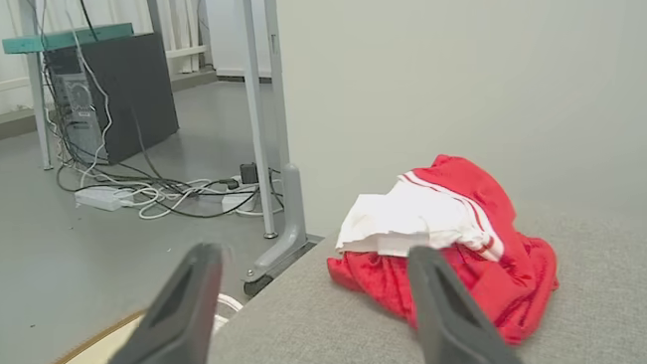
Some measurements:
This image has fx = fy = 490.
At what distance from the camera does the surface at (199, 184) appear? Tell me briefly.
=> The estimated depth of the surface at (199, 184) from the camera is 64.0 in.
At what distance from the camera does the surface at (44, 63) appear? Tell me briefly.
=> The estimated depth of the surface at (44, 63) from the camera is 72.0 in.
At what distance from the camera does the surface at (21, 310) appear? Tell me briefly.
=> The estimated depth of the surface at (21, 310) from the camera is 41.3 in.
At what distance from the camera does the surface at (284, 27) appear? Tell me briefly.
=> The estimated depth of the surface at (284, 27) from the camera is 37.5 in.
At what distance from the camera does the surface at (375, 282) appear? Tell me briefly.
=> The estimated depth of the surface at (375, 282) from the camera is 13.5 in.
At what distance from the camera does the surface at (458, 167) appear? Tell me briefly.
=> The estimated depth of the surface at (458, 167) from the camera is 17.8 in.
